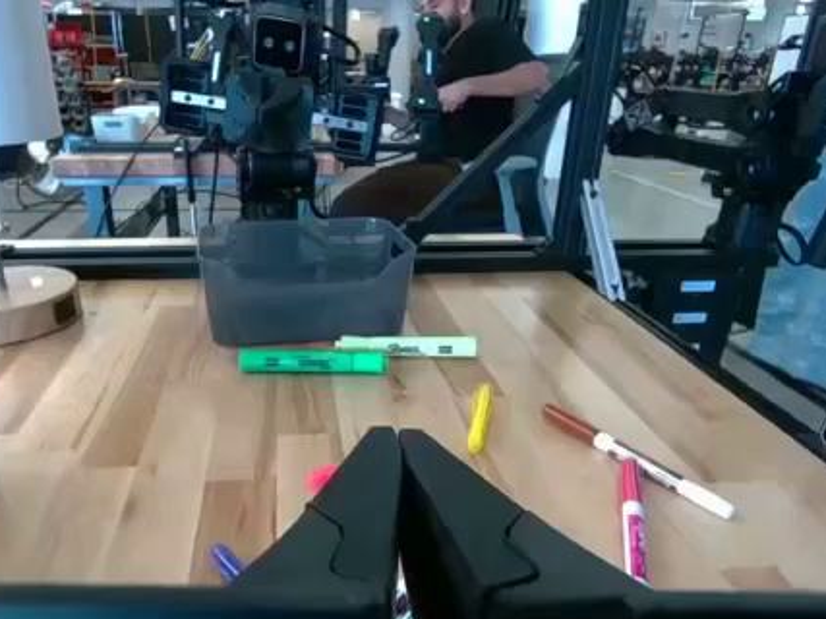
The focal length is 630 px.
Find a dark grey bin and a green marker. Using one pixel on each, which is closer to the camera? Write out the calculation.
Dark grey bin: pixel (298, 267), depth ≈ 67.9 cm
Green marker: pixel (260, 358), depth ≈ 51.7 cm
Depths: 51.7 < 67.9
Closer: green marker
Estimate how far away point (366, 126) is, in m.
0.552
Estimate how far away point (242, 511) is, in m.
0.357
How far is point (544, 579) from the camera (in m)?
0.059
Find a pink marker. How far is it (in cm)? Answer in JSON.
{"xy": [629, 482], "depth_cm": 37.4}
